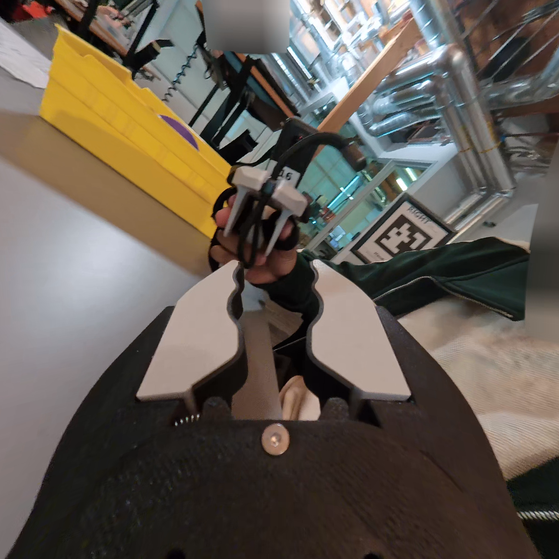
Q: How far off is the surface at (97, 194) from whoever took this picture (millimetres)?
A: ~269 millimetres
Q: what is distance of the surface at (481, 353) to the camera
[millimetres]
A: ~250 millimetres
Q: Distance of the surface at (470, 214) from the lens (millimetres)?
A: ~2716 millimetres
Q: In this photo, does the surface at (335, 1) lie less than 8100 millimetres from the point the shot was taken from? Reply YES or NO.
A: YES
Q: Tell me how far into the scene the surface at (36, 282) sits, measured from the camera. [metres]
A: ~0.151 metres
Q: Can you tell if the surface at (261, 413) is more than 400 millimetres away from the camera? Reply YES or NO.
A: NO
